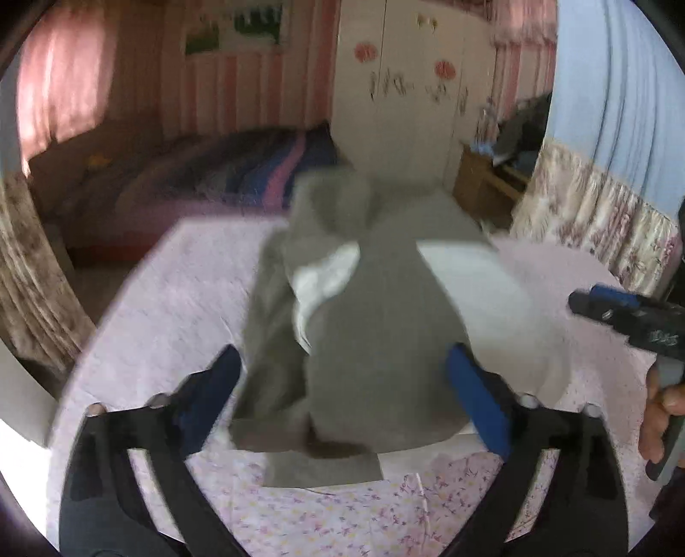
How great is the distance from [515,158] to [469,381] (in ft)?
5.654

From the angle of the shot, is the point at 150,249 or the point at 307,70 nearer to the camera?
the point at 150,249

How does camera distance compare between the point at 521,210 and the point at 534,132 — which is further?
the point at 534,132

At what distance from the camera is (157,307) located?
26.7cm

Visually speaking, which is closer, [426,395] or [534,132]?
[426,395]

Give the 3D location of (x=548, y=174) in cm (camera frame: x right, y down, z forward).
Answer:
(49.2, -24.0, 45.7)

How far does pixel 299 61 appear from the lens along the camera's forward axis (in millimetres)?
2154

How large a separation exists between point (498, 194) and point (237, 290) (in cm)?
187.4

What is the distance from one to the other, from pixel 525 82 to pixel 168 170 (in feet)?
10.159

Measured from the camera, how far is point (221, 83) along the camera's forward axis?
2191 millimetres

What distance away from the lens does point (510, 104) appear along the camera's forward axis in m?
1.811

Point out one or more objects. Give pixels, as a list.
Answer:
- garment (368,342)

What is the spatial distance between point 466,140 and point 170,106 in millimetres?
3434

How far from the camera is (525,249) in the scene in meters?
0.473

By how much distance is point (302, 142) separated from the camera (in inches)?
80.76

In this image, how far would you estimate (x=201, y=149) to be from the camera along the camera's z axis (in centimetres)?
179.4

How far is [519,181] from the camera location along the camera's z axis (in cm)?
119.7

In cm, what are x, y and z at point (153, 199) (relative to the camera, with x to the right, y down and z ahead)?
(-99.8, -39.9, 109.5)
